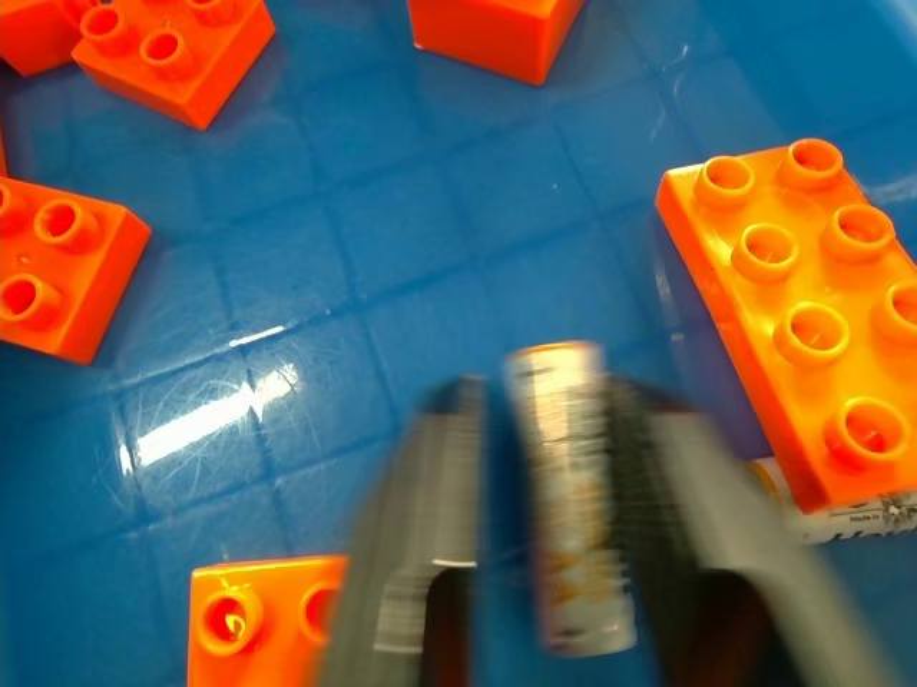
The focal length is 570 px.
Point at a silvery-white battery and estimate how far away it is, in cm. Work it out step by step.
Position in the image: (555, 379)
Edge pixels: (551, 345), (589, 655)
Size in the image = √((589 - 551)² + (655 - 345)²) = 312 px
Physical size ≈ 5.0 cm
Distance = focal length · physical size / size in the image = 570 · 5.0 / 312 = 9.1 cm
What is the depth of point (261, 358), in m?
0.12
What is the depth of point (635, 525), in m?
0.08
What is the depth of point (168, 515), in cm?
10.6
